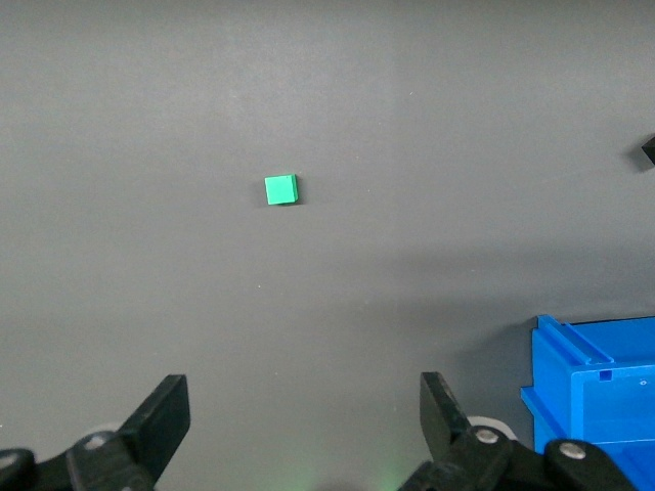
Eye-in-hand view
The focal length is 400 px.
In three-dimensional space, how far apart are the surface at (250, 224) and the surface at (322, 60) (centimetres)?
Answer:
The real-world distance between the surface at (250, 224) and the surface at (322, 60) is approximately 24.1 centimetres.
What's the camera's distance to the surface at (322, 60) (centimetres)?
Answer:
In camera coordinates, the surface at (322, 60) has a depth of 51.3 centimetres.
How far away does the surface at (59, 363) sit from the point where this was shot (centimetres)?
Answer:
From the lens, the surface at (59, 363) is about 63.7 centimetres away.
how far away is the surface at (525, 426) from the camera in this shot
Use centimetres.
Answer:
The z-distance from the camera to the surface at (525, 426) is 60.8 centimetres.
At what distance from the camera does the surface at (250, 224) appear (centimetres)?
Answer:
The distance from the camera to the surface at (250, 224) is 56.7 centimetres.
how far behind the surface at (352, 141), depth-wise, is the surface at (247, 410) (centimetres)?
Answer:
The difference in camera distance, the surface at (247, 410) minus the surface at (352, 141), is 10.1 centimetres.
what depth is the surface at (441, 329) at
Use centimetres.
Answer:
In camera coordinates, the surface at (441, 329) has a depth of 58.3 centimetres.
